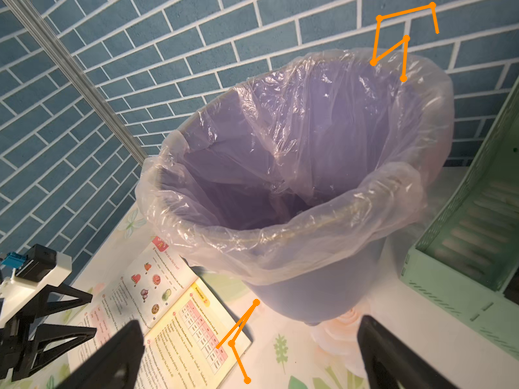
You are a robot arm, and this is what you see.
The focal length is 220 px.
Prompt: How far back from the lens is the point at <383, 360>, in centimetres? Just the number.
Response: 8

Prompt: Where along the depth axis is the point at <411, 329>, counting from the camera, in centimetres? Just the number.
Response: 31

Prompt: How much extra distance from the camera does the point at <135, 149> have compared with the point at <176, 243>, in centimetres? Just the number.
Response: 60

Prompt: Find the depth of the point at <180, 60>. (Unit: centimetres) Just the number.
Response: 48

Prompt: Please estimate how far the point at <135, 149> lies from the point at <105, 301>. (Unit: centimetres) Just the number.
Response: 48

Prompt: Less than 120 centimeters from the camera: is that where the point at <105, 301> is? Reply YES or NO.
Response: YES

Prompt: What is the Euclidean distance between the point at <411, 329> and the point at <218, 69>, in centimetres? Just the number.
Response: 54

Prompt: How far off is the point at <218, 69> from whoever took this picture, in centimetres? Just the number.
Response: 47

